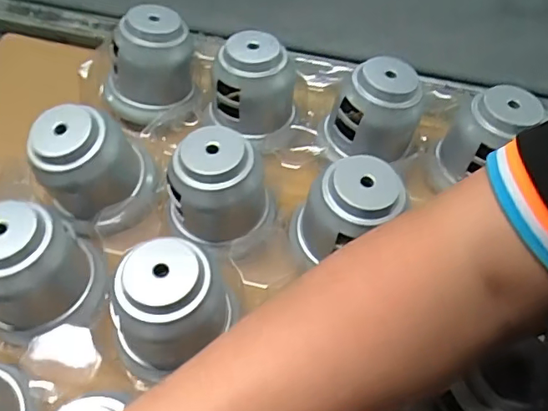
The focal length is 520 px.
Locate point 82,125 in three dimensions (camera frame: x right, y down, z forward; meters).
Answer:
(-0.143, -0.059, 0.385)

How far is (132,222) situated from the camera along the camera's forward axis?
1.427 ft

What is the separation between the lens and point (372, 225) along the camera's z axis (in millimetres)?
354

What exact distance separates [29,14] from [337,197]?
63.5cm

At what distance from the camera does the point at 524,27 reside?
0.737 m

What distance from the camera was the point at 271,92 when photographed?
455mm

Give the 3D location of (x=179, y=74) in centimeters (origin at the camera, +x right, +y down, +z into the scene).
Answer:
(-9.3, -12.8, 50.5)

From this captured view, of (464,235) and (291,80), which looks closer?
(464,235)

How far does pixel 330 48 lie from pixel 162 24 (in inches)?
14.53

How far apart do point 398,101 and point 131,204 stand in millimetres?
234

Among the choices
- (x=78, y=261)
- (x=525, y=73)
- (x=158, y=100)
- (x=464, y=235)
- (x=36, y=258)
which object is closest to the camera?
(x=464, y=235)

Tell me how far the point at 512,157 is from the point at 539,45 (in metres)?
0.597

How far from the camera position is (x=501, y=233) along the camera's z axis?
0.713ft

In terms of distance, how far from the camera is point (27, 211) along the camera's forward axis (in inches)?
13.66

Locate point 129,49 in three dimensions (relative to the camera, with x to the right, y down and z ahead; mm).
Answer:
(-130, -140, 463)

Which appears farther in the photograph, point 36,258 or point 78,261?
point 78,261

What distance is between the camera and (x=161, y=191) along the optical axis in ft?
1.454

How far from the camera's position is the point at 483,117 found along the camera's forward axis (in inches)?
16.82

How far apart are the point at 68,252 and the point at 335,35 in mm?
569

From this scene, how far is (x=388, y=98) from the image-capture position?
1.399 ft

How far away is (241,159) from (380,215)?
105mm

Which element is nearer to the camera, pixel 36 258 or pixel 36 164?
pixel 36 258

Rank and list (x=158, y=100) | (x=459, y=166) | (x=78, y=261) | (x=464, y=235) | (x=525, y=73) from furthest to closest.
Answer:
(x=525, y=73) > (x=158, y=100) > (x=459, y=166) > (x=78, y=261) > (x=464, y=235)
